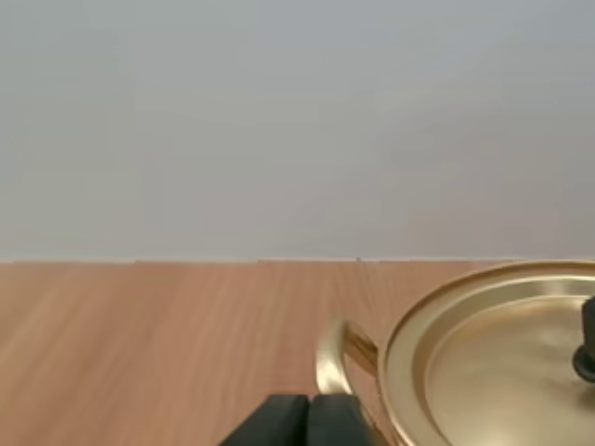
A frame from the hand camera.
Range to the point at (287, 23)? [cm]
approximately 45.3 cm
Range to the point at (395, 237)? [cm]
approximately 50.4 cm
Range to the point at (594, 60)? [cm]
approximately 43.8 cm
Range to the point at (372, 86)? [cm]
approximately 46.3 cm
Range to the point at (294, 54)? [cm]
approximately 46.1 cm
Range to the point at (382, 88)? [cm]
approximately 46.2 cm
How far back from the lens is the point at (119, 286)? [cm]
approximately 50.3 cm
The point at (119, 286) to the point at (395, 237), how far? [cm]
approximately 18.5 cm
